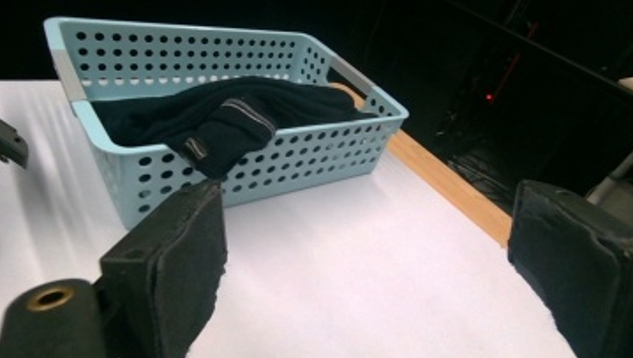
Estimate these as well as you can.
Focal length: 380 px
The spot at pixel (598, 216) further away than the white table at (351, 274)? no
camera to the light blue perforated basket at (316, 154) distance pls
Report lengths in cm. 36 centimetres
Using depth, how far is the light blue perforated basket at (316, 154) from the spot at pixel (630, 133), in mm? 1485 millimetres
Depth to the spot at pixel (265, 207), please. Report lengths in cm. 36 centimetres
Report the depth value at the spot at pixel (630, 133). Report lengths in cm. 131 centimetres
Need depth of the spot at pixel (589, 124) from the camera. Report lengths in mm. 1424 millimetres
